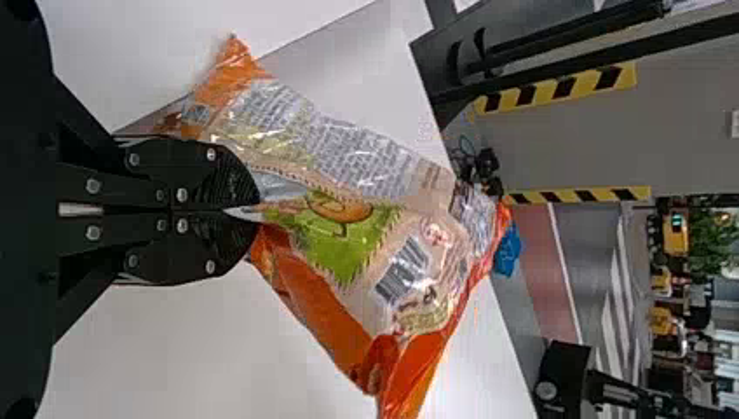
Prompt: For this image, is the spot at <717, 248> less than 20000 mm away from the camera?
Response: yes

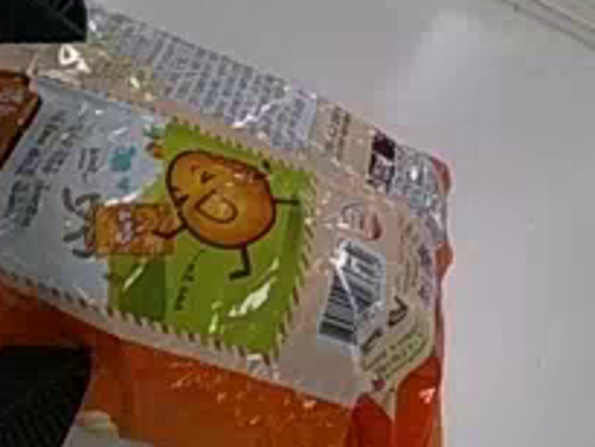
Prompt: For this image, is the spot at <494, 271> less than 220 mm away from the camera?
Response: no

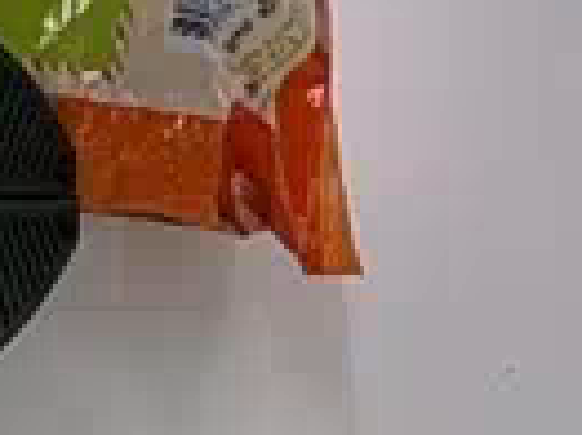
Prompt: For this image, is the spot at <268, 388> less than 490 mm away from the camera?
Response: yes

